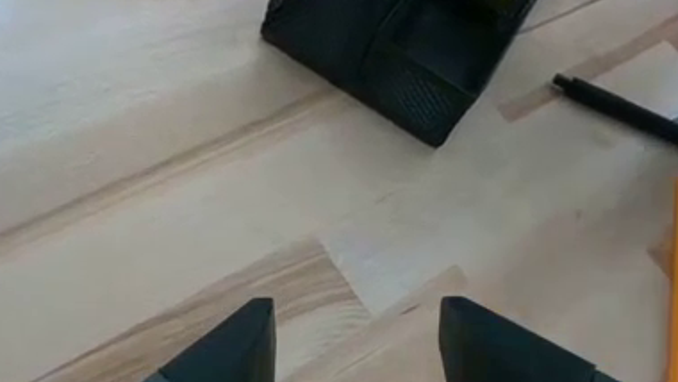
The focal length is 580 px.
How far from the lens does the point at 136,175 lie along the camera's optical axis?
23.1cm

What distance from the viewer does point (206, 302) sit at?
8.39 inches

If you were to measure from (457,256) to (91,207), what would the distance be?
0.504ft

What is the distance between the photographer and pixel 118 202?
22.3 centimetres

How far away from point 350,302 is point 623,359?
123 millimetres

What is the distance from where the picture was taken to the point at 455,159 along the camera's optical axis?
28.2 centimetres

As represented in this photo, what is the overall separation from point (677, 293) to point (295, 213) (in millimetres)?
185

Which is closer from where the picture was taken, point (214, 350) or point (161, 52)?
point (214, 350)

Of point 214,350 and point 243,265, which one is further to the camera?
point 243,265

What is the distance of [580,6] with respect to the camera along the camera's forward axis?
1.228 ft

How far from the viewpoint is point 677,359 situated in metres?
0.258

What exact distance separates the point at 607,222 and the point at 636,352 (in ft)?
0.212

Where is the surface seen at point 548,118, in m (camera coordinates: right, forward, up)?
(0.111, 0.315, 0.038)

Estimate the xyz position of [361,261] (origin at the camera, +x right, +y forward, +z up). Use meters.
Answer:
(0.009, 0.240, -0.029)

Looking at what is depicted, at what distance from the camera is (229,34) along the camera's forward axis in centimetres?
28.3

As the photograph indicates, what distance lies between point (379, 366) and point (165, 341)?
8.1 cm

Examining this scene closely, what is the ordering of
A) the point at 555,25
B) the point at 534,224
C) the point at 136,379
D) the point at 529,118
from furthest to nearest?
1. the point at 555,25
2. the point at 529,118
3. the point at 534,224
4. the point at 136,379

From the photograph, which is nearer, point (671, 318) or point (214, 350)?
point (214, 350)

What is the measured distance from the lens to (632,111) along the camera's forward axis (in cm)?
32.6

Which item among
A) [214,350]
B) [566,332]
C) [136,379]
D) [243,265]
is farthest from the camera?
[566,332]

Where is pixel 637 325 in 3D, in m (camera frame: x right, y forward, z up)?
(0.134, 0.263, -0.061)

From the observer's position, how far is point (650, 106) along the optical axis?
1.127ft

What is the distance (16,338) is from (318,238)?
0.118 meters
